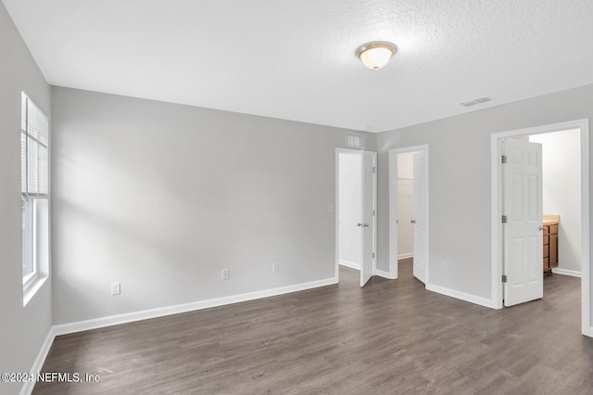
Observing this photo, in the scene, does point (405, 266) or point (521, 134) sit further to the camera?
point (405, 266)

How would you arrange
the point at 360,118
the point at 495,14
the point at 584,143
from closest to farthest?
the point at 495,14, the point at 584,143, the point at 360,118

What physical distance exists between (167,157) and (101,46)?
1.48m

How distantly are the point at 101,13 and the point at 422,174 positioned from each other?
459 cm

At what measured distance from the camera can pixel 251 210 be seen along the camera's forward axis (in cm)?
424

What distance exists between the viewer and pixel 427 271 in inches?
185

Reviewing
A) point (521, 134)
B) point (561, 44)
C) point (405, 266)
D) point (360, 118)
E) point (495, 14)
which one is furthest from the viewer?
point (405, 266)

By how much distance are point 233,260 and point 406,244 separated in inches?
170

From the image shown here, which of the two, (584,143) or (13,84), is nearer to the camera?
(13,84)

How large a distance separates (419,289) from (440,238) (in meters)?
0.83

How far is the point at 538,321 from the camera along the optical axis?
3451mm

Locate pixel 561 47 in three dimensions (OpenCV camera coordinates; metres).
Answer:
(1.98, -1.12, 2.34)

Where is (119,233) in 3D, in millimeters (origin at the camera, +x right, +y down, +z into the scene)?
(-1930, 390, 3418)

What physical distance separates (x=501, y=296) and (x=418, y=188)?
1985 millimetres

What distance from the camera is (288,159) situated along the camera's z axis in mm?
4539

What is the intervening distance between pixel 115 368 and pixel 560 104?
491cm

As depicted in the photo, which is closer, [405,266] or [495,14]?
[495,14]

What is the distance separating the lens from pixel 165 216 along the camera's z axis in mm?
3652

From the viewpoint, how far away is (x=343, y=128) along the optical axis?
16.6 ft

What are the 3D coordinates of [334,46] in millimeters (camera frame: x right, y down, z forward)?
(288, -1129, 2344)

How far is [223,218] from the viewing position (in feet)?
13.2

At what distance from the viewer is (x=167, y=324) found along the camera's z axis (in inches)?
133

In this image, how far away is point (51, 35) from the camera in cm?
217
